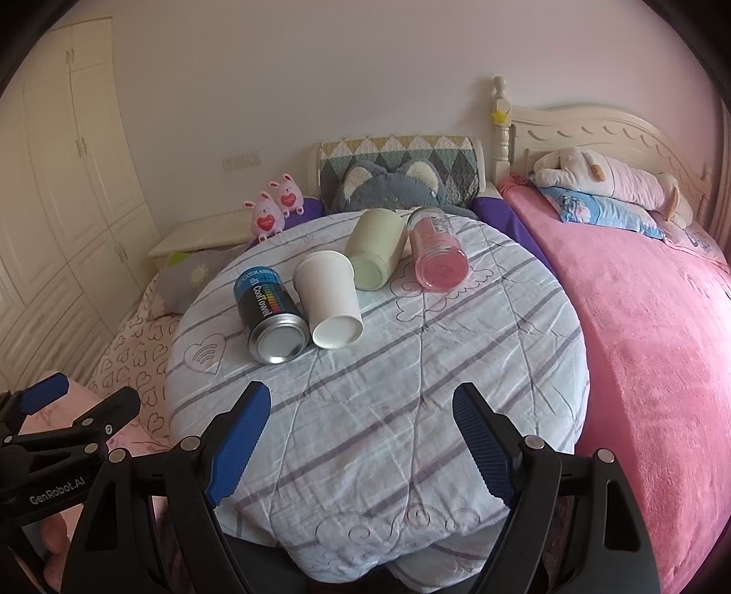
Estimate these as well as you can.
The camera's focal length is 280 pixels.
How much is the width of the white cup? No need to be exact.

Approximately 6 centimeters.

Can u tell how long the white cup is
No need to be exact.

Approximately 11 centimeters.

Find the depth of the white cup. No need to be exact.

Approximately 29 centimeters.

At what distance from the camera does the grey plush pillow at (183, 277) appear? No need to be exact.

Approximately 106 centimeters.

